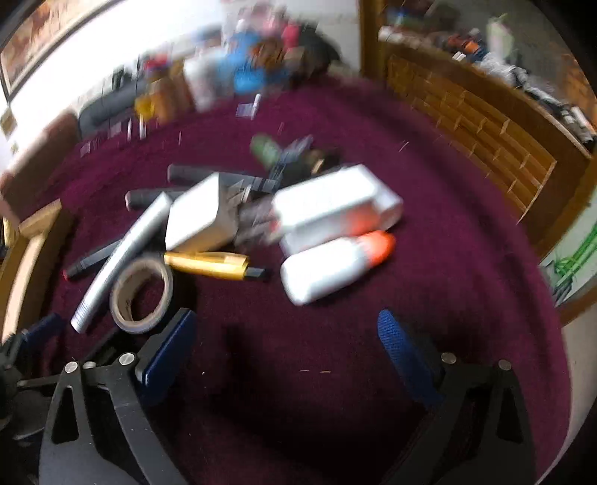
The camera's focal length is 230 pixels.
[INFO] depth order the surface at (292, 106) vs the surface at (366, 404) - farther: surface at (292, 106)
[INFO] the surface at (405, 185) distance from viewpoint (m): 0.18
[INFO] depth reading for the surface at (381, 148) (m): 0.21
[INFO] the surface at (460, 264) distance from viewpoint (m): 0.13
